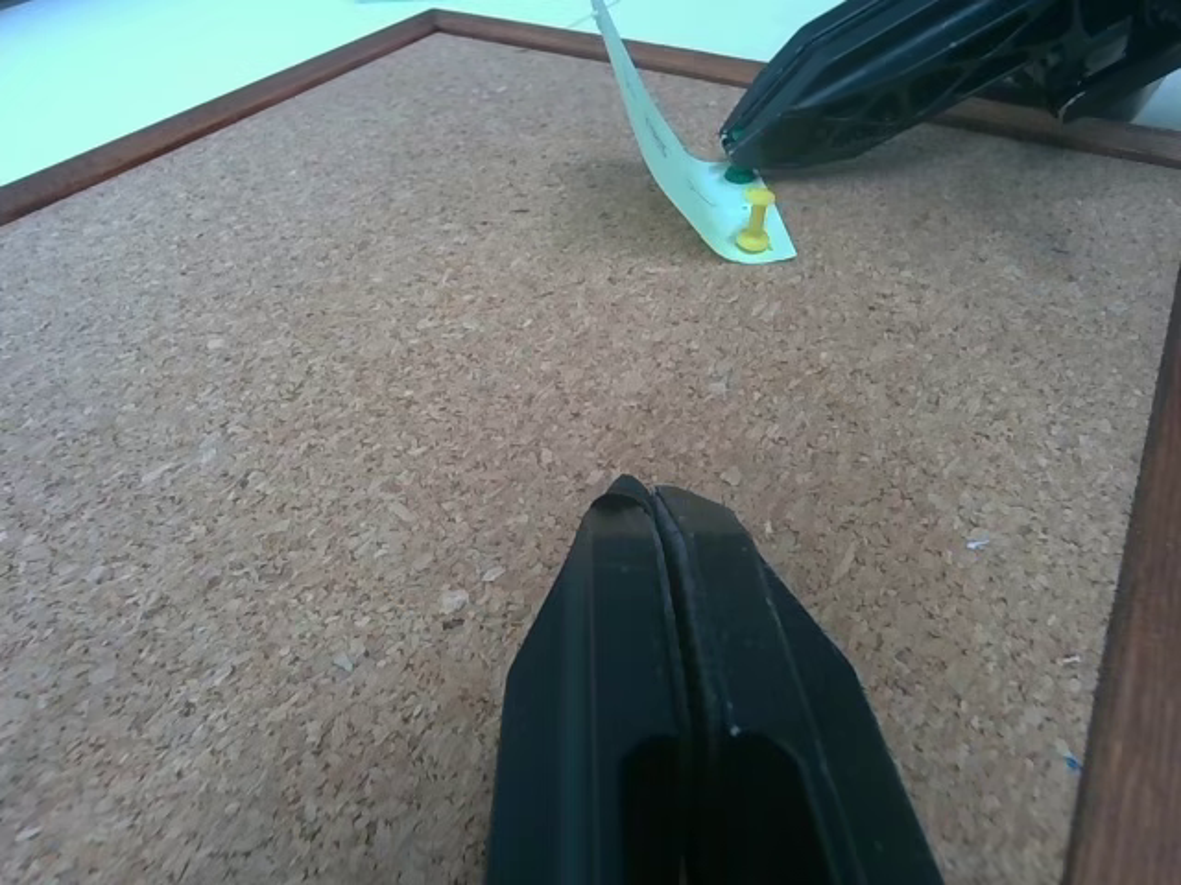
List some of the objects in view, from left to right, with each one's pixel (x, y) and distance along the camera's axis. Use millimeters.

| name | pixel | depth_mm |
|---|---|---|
| cork board | [312, 404] | 133 |
| light green paper strip | [715, 207] | 176 |
| yellow push pin | [753, 238] | 164 |

